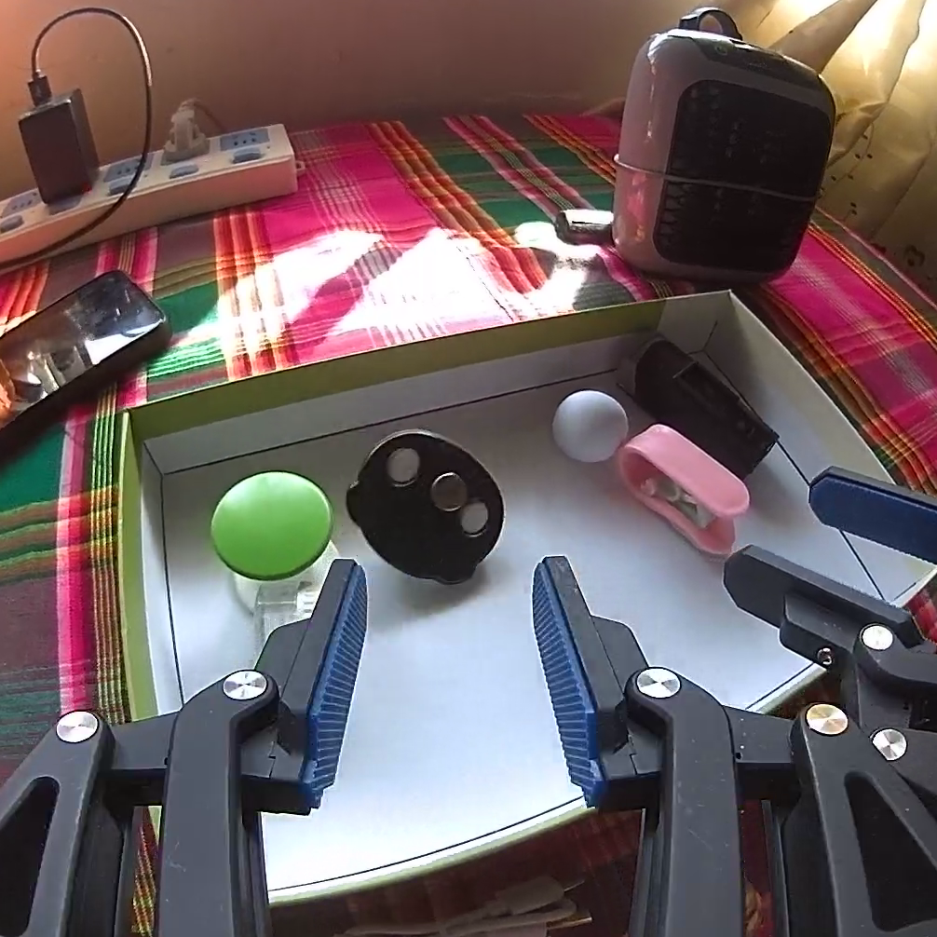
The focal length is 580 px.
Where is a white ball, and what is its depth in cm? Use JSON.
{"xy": [589, 427], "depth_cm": 18.8}
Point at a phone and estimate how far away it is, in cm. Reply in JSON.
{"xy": [108, 327], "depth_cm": 22.4}
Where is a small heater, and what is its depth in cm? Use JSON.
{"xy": [728, 125], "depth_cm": 21.5}
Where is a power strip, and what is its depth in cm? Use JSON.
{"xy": [242, 167], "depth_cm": 30.6}
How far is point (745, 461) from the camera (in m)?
0.18
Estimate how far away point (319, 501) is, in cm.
15.0
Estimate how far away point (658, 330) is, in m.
0.22
